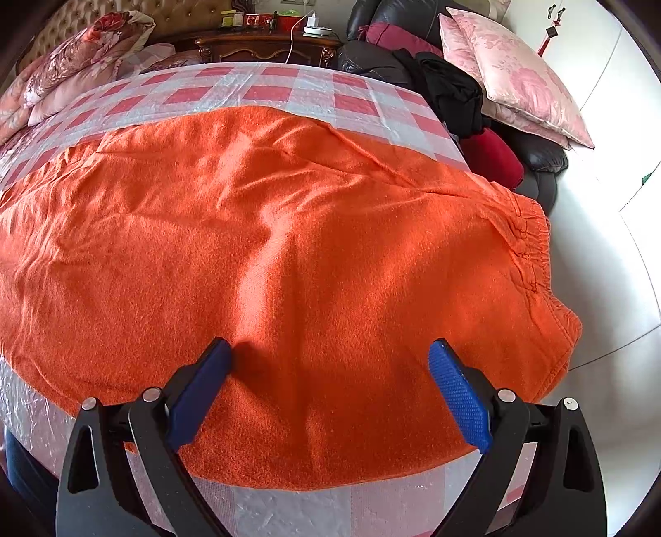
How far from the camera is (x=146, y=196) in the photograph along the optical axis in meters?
0.140

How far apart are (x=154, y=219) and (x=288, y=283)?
103 millimetres

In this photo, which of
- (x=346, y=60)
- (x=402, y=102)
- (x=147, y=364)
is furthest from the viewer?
(x=346, y=60)

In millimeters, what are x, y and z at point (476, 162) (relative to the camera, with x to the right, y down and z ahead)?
(391, -314, 575)

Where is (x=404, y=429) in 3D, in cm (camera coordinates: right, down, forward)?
(3.5, 7.5, 10.7)

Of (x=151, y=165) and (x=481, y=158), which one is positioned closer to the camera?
(x=151, y=165)

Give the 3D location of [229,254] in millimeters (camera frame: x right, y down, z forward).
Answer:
(-58, -13, 136)

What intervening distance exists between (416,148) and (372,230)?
0.176m

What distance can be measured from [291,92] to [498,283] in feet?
1.083

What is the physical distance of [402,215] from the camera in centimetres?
16.7

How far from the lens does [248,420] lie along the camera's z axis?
0.096 m

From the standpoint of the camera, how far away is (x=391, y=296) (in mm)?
138

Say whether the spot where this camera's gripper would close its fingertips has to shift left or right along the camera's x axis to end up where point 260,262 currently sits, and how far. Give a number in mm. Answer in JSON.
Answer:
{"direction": "left", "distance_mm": 39}

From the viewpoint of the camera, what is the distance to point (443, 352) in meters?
0.102

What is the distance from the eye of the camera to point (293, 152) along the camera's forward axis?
0.171m

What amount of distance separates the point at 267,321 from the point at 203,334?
0.034m

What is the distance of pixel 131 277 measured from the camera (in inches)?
4.52

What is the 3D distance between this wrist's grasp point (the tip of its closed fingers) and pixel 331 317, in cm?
1.7

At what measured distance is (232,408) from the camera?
0.322 feet

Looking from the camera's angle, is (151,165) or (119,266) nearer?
(119,266)

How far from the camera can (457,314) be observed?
0.142 metres

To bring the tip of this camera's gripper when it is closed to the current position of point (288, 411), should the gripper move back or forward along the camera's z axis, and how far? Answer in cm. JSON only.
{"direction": "back", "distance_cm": 2.7}

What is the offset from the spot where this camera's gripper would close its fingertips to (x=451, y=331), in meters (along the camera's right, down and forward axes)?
(0.068, -0.005, 0.007)

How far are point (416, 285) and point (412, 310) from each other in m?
0.016

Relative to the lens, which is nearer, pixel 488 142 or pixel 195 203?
pixel 195 203

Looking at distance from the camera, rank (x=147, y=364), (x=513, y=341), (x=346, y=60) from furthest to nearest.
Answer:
(x=346, y=60) → (x=513, y=341) → (x=147, y=364)

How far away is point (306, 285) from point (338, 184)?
0.079m
